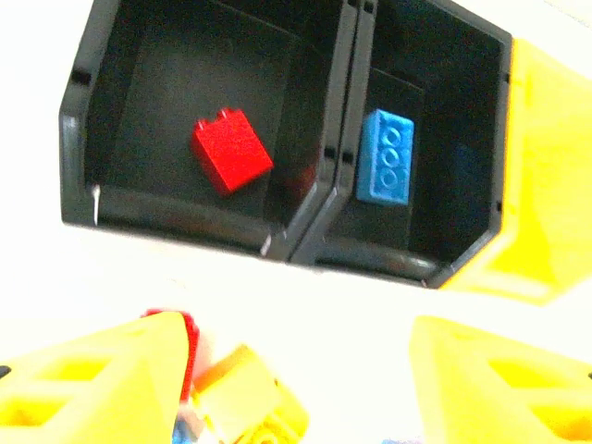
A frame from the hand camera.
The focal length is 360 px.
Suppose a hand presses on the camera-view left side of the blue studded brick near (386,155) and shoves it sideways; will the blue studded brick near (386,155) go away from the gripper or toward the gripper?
Away from the gripper.

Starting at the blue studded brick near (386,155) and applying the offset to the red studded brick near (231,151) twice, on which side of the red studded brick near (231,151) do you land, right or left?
Left.

